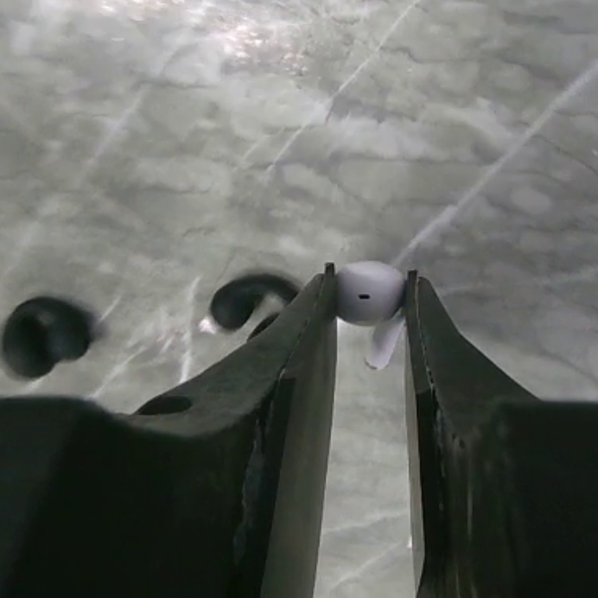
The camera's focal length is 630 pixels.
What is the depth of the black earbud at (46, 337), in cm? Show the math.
True span ≈ 2.0 cm
Opposite edges: (27, 300), (58, 361)
Span in the image = √((58 - 27)² + (361 - 300)²) = 68 px
Distance from the camera = focal length × true span / span in the image = 630 × 2.0 / 68 = 18.5 cm
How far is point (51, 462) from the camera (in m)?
0.032
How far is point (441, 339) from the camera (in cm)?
10.2
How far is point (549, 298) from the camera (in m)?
0.166
